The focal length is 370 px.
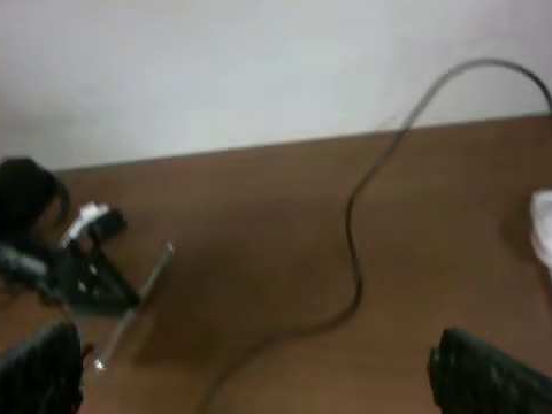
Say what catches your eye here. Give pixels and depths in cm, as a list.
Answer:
- charger [352, 240]: 50.0 cm

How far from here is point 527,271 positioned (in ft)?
1.335

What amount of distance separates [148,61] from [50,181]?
11.39 inches

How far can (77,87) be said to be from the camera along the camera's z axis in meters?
0.694

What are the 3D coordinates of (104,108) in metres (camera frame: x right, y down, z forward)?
(-0.338, -0.193, 0.718)

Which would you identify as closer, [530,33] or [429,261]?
[429,261]

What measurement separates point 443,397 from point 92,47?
0.723 meters

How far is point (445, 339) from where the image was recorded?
93mm

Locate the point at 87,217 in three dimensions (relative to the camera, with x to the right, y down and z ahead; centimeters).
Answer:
(-22.8, 1.3, 44.2)

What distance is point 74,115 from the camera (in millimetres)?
743

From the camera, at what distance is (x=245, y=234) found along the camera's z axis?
56.3 cm

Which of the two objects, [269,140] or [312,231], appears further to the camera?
[269,140]

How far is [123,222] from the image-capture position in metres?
0.468

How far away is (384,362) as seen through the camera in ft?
1.249

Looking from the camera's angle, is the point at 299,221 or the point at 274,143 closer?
the point at 299,221

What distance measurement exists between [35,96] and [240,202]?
490 millimetres

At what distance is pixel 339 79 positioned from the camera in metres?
0.595

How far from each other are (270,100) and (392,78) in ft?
0.654
